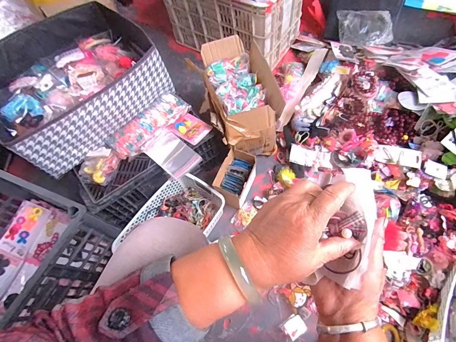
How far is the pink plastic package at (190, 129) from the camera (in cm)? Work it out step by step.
Edge pixels: (176, 120), (204, 137)
Real size ≈ 9.4 cm
Apparent size = √((204 - 176)² + (137 - 120)²) = 33 px
Focal length ≈ 260 px
Distance = focal length · real size / apparent size = 260 · 9.4 / 33 = 74.1 cm
